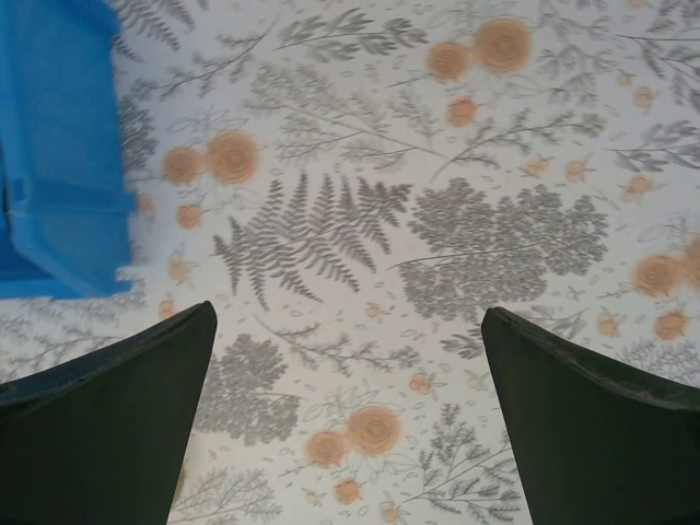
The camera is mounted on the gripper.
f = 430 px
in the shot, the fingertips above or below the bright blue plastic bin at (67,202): below
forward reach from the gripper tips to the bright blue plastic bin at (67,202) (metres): 0.111
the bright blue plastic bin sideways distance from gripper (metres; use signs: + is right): -0.172
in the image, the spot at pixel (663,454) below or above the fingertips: below
